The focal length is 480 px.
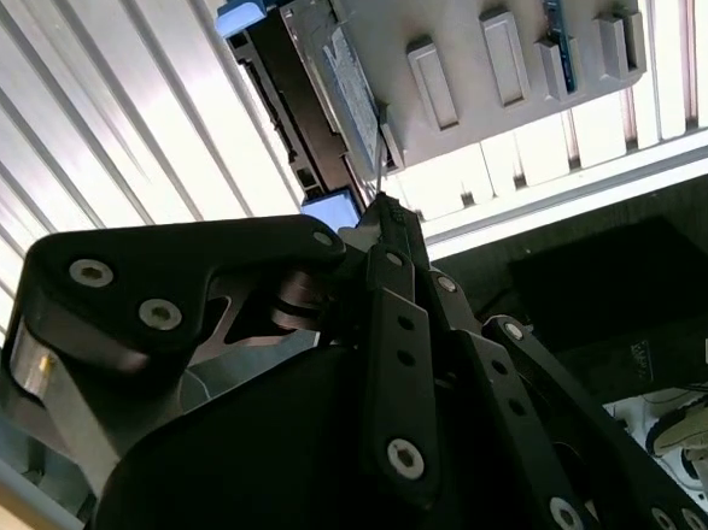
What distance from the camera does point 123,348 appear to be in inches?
2.72

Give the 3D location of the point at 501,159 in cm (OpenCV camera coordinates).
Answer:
(10.6, -7.6, 34.1)

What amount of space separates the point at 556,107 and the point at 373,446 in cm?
30.8

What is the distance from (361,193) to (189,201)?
221mm

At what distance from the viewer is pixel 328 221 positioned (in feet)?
0.638

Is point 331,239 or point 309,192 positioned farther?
point 309,192

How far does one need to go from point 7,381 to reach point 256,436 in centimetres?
5.2

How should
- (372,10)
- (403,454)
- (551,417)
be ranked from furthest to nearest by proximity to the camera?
(372,10)
(551,417)
(403,454)

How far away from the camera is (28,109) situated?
332 millimetres

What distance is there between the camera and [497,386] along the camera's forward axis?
0.281 ft

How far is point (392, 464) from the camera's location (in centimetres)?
6.4

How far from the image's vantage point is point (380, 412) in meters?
0.070

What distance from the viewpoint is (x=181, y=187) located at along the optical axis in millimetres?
362

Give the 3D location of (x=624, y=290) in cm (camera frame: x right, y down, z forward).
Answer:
(61.4, 5.9, 107.4)

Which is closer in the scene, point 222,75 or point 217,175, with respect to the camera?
point 222,75

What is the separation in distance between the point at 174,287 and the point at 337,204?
11.5 centimetres

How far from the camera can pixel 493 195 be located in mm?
357

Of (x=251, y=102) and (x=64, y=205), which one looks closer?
(x=251, y=102)

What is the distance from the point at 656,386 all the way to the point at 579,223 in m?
0.434

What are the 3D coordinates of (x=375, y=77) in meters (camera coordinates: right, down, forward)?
(0.014, -0.120, 0.304)

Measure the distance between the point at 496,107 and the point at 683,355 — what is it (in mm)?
972

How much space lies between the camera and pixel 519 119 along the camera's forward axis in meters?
0.317

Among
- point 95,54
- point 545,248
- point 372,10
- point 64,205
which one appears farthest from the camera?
point 545,248
